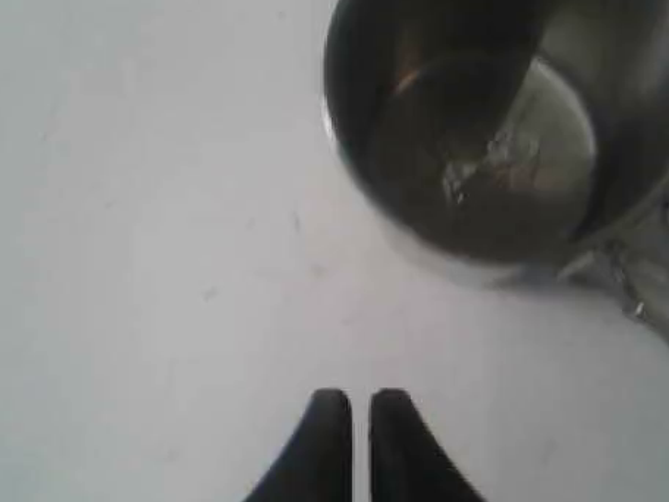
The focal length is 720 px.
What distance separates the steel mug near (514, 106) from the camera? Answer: Roughly 23.6cm
